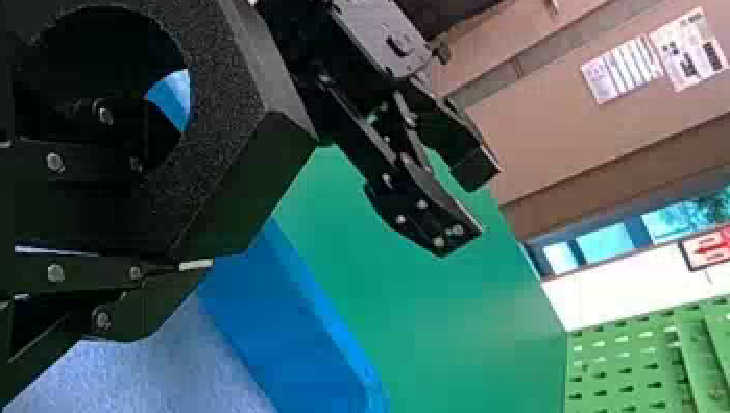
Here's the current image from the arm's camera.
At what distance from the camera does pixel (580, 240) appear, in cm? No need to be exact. 263 centimeters, roughly.
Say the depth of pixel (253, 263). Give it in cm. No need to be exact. Estimated at 33 centimeters.
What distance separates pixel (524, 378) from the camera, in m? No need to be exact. The depth is 0.79 meters.
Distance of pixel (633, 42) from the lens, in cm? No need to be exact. About 210 centimeters.
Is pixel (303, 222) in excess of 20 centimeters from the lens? Yes.
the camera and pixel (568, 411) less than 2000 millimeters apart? Yes.
